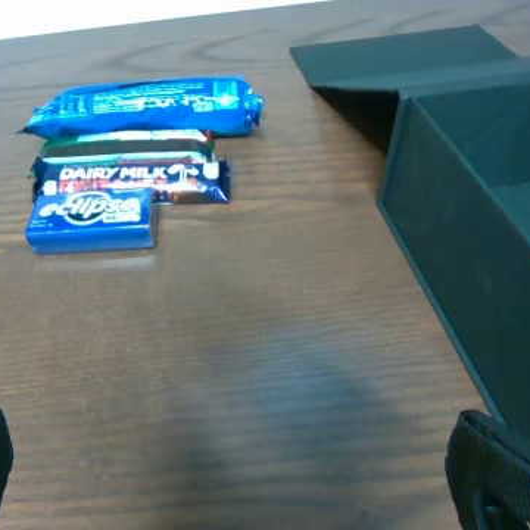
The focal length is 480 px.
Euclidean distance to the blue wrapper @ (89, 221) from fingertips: 23cm
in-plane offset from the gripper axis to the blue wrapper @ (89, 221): left by 8cm, down by 3cm
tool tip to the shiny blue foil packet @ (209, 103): 30cm
